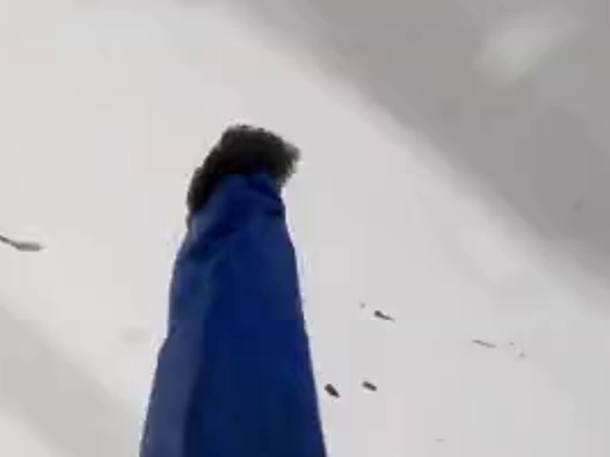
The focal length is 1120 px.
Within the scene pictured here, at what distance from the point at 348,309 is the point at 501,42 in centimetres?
6.5

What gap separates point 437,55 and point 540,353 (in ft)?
0.21

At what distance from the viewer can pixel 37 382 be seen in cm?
25.0

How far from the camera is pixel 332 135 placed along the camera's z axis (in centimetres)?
18.4

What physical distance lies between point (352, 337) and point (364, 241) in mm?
26

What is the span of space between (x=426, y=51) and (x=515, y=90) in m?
0.01

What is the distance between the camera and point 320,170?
0.622 feet

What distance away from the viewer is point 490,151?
0.18 m

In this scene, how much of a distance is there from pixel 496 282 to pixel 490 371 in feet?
0.08

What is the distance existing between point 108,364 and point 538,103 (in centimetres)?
11.3

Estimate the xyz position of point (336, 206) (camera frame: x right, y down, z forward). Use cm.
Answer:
(0.5, -0.4, 19.4)

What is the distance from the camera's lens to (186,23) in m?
0.18

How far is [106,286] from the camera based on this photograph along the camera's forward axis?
22.2 cm

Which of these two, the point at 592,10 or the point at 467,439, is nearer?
the point at 592,10

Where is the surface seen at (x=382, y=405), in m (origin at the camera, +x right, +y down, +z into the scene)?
(0.016, 0.036, 0.228)

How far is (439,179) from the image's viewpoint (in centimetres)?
18.6

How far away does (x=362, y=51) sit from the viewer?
173mm

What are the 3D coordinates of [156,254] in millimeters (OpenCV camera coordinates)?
(-28, 5, 213)

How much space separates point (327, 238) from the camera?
200mm
